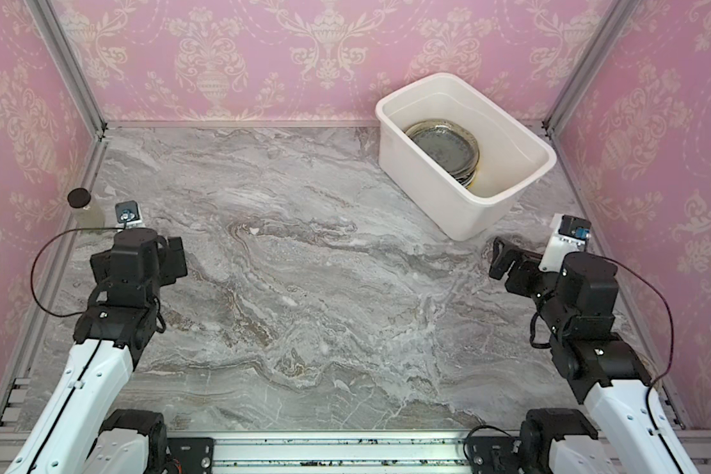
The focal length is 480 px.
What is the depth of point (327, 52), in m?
1.10
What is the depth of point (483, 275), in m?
0.97
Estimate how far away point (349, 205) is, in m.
1.08
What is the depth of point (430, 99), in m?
1.10
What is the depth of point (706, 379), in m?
0.81
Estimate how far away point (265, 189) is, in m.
1.10
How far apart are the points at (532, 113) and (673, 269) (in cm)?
51.8
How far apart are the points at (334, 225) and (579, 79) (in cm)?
68.4
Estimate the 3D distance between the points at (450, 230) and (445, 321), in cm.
20.4
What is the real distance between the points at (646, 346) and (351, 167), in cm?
69.0
